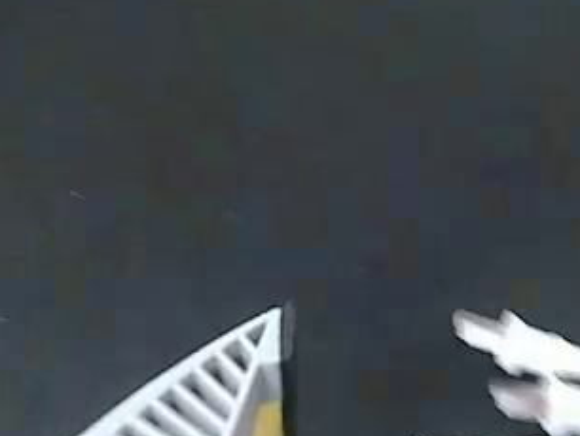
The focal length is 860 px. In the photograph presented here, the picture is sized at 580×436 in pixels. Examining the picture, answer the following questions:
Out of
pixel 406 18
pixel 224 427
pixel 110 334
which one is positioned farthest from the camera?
pixel 406 18

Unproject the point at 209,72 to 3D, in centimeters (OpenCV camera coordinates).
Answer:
(-3.5, -6.3, 37.4)

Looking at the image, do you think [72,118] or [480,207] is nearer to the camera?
[480,207]

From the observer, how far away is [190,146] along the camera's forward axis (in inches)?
13.72

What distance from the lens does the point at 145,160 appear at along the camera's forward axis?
0.344 metres

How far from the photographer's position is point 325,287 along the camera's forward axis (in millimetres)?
307

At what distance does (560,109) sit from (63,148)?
0.206 metres

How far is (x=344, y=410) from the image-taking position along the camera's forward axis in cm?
27.9

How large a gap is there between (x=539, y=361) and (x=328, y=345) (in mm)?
69

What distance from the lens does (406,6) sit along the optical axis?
402 mm

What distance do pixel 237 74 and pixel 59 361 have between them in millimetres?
147

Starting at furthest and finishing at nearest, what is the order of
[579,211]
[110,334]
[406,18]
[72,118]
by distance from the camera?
[406,18], [72,118], [579,211], [110,334]

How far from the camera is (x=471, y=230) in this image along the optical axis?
0.322m

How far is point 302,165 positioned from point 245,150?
0.024 m

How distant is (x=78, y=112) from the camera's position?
1.182 ft

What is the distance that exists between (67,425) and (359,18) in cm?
22.2

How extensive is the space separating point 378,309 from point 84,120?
14.7 centimetres

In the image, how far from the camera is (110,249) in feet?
1.045

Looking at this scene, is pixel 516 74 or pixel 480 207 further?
pixel 516 74

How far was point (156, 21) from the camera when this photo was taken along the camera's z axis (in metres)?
0.395

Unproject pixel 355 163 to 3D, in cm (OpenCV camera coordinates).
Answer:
(2.6, -2.2, 34.3)

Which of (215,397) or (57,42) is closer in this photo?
(215,397)

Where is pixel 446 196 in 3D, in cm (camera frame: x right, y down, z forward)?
(6.1, -0.8, 33.2)
